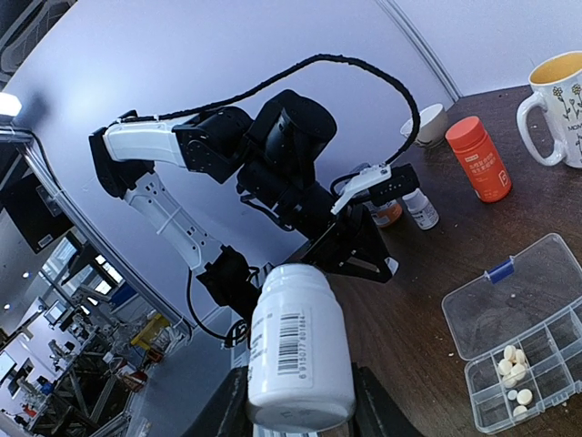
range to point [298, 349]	78 mm
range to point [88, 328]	3058 mm
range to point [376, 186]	310 mm
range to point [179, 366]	647 mm
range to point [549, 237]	242 mm
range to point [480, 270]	293 mm
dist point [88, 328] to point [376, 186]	4063 mm
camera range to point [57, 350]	2597 mm
